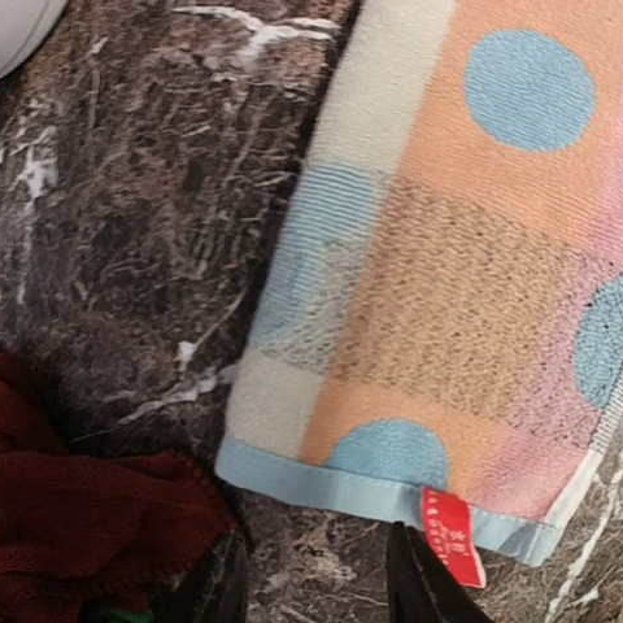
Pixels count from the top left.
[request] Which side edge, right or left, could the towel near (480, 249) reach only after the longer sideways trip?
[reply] left
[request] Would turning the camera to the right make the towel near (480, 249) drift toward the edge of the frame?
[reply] no
